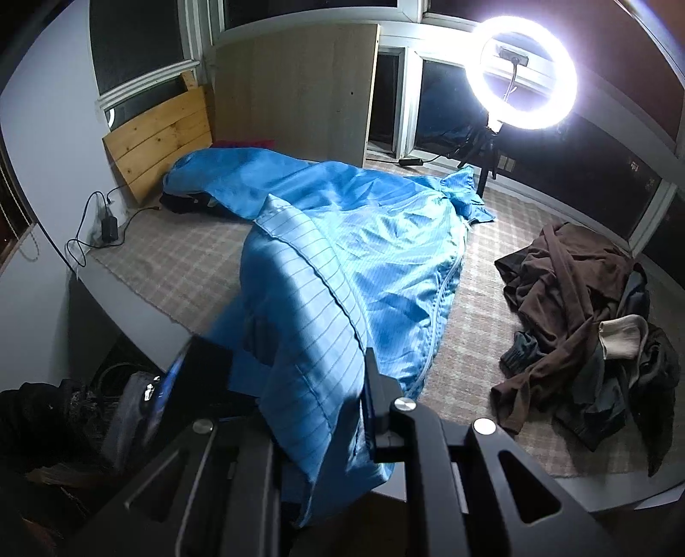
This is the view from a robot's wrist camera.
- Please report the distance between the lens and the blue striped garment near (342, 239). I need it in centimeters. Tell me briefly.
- Roughly 43.0cm from the viewpoint.
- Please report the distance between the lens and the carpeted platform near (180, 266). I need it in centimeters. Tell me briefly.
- Roughly 45.2cm from the viewpoint.
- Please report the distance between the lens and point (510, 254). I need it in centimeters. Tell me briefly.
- Roughly 44.5cm from the viewpoint.
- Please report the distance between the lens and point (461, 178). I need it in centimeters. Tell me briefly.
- Roughly 55.9cm from the viewpoint.
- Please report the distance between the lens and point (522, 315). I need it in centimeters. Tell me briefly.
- Roughly 37.1cm from the viewpoint.
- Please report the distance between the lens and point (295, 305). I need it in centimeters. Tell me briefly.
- Roughly 8.3cm from the viewpoint.
